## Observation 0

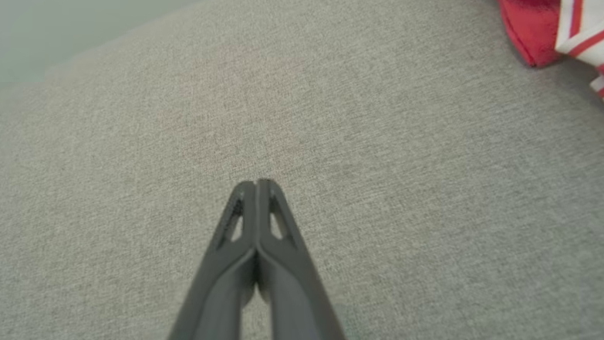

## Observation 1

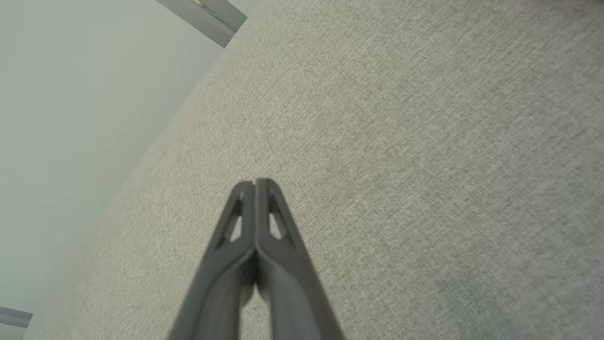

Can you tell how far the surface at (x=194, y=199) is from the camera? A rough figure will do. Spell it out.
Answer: twenty-nine centimetres
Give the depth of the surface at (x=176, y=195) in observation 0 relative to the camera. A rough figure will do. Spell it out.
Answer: twenty centimetres
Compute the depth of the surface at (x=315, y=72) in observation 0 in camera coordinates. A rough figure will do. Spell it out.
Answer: twenty-three centimetres
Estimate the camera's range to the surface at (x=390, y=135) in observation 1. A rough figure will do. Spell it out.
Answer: nineteen centimetres
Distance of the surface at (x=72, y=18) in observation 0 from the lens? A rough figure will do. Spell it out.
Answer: sixty-four centimetres
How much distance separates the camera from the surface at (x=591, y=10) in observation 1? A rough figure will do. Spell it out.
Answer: sixteen centimetres
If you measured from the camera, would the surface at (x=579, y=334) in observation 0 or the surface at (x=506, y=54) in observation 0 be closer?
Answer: the surface at (x=579, y=334) in observation 0
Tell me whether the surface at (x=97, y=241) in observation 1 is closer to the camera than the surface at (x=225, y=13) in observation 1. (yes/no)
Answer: yes
